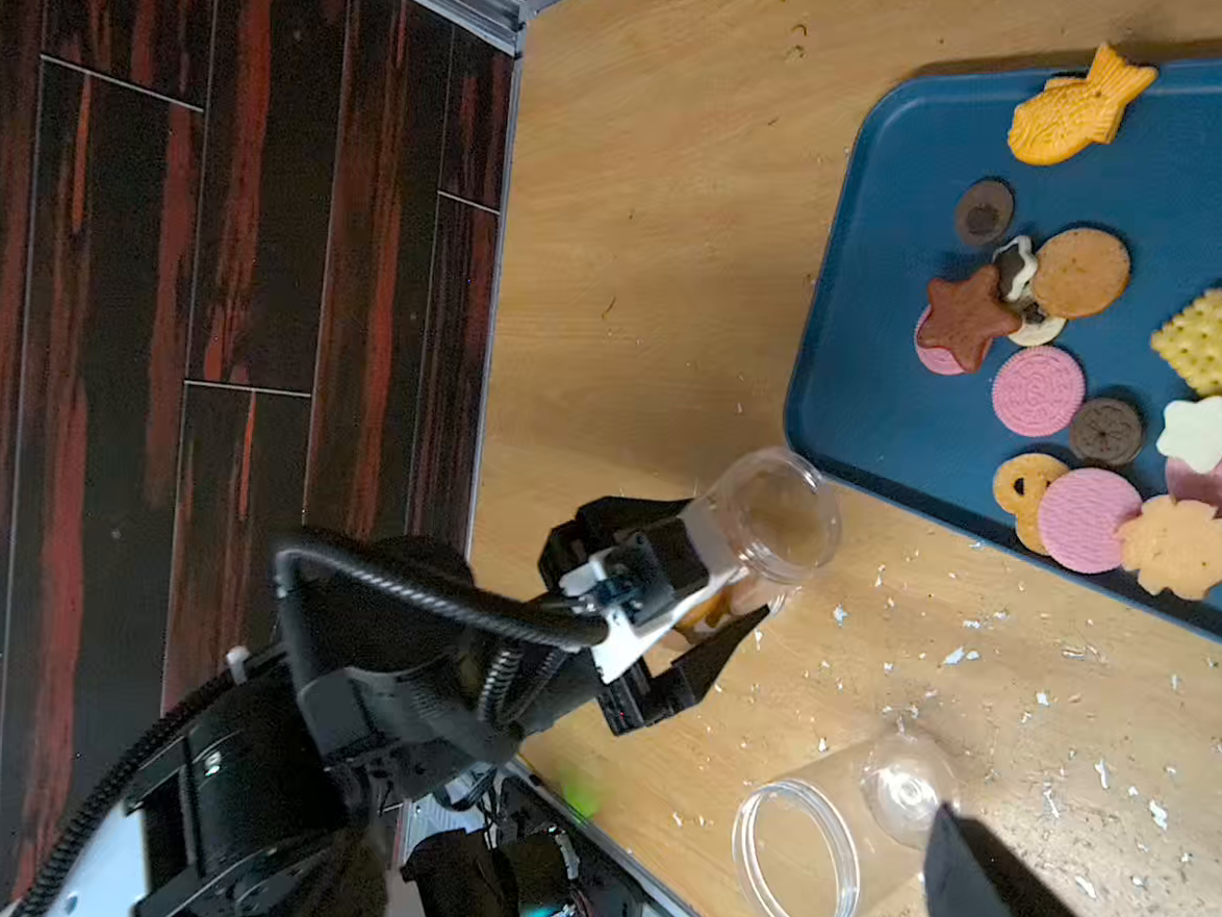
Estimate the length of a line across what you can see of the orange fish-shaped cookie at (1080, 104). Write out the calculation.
Actual size ≈ 3.6 cm
Edges: (1062, 77), (1106, 142)
Apparent size = √((1106 − 1062)² + (142 − 77)²) = 78 px
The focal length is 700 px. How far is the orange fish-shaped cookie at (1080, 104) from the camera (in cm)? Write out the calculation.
Distance from the camera = focal length × actual size ÷ apparent size = 700 × 3.6 ÷ 78 = 32.3 cm
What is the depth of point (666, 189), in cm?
56.6
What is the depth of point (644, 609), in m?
0.290
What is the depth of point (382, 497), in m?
0.790
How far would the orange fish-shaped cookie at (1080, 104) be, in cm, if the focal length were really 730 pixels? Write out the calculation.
Distance from the camera = focal length × actual size ÷ apparent size = 730 × 3.6 ÷ 78 = 33.7 cm
